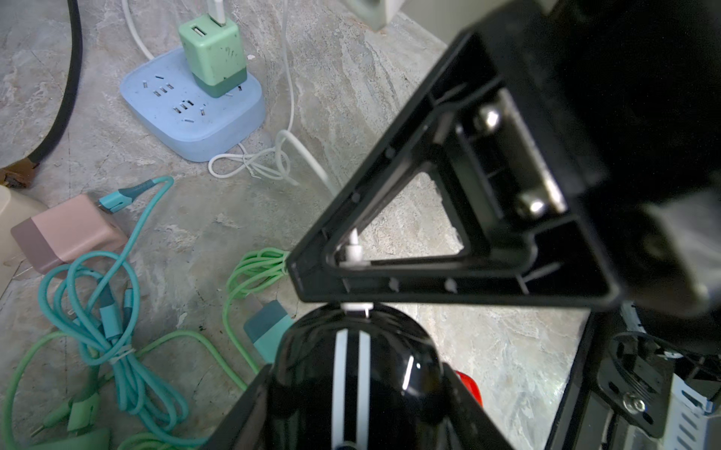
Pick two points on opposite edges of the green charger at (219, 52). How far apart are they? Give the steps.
Real size ≈ 4.7 cm
Edge pixels: (189, 64), (242, 43)
Size in the image = √((242 − 189)² + (64 − 43)²) = 57 px
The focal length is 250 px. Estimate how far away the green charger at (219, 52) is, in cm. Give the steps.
Depth = focal length × real size / size in the image = 250 × 4.7 / 57 = 20.6 cm
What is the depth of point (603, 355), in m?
0.232
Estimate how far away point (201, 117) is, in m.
0.220
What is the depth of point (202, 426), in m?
0.173
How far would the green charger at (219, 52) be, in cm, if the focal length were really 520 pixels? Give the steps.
Depth = focal length × real size / size in the image = 520 × 4.7 / 57 = 42.9 cm
